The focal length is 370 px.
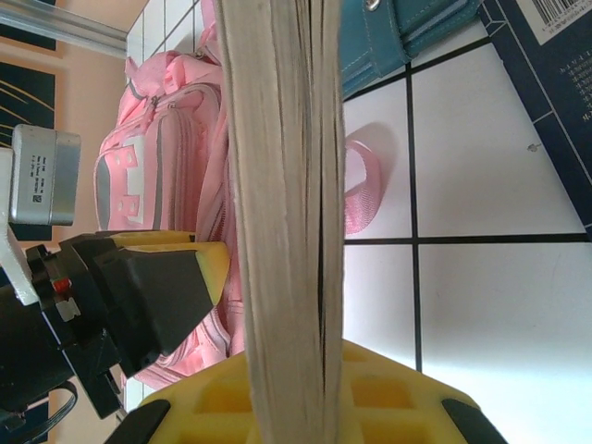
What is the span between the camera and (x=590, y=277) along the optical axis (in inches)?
5.87

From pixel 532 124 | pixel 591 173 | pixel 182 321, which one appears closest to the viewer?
pixel 591 173

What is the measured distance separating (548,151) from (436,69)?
0.079 metres

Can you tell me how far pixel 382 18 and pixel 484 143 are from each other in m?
0.096

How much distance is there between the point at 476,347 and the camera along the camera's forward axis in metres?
0.184

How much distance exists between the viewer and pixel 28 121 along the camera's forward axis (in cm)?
63.8

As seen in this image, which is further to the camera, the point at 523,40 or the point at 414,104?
the point at 414,104

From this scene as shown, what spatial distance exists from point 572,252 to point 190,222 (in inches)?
9.36

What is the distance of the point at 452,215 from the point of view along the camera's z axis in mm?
195

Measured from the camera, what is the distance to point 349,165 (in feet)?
0.817

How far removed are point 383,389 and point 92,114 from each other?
79.1 centimetres

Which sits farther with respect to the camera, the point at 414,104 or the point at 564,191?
the point at 414,104

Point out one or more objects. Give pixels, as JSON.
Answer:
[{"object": "bag", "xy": [158, 158]}]

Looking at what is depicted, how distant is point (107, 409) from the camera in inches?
6.37

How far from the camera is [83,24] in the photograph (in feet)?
2.216

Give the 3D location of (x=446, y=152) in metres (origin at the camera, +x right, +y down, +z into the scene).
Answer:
(0.082, -0.040, 0.198)

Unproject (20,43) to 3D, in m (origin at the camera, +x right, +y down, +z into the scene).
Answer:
(-0.484, -0.321, 0.638)

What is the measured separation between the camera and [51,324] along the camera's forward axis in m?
0.152
